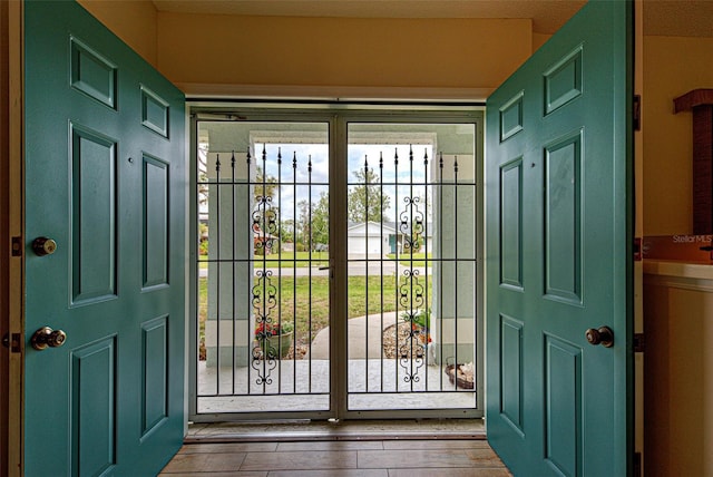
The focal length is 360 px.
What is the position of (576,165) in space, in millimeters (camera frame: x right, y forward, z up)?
(851, 1399, 282)

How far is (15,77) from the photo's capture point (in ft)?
3.70

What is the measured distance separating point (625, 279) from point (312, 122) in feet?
6.42

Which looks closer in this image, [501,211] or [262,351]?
[501,211]

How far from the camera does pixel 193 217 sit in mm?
2400

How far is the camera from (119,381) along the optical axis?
5.22 feet

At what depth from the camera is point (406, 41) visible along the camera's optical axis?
228 cm

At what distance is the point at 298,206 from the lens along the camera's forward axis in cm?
245

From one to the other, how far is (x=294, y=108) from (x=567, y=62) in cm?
159

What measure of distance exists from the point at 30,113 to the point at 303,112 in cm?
151

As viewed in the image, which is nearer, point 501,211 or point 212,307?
point 501,211

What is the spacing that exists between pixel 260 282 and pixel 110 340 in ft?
3.29

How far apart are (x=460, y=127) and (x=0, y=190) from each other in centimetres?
238

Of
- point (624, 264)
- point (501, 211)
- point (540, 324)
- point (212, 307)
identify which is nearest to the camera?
point (624, 264)

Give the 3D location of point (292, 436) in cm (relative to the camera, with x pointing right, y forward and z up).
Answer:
(-40, 229, -125)

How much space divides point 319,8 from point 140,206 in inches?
60.7

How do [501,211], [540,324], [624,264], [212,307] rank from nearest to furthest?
[624,264] < [540,324] < [501,211] < [212,307]

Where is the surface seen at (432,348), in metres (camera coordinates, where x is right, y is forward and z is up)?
(0.53, 2.51, -0.76)

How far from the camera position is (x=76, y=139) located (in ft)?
4.42

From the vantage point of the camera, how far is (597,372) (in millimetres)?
1291

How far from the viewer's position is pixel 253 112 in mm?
2418

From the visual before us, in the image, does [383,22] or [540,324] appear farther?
[383,22]

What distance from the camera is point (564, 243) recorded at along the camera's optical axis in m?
1.47
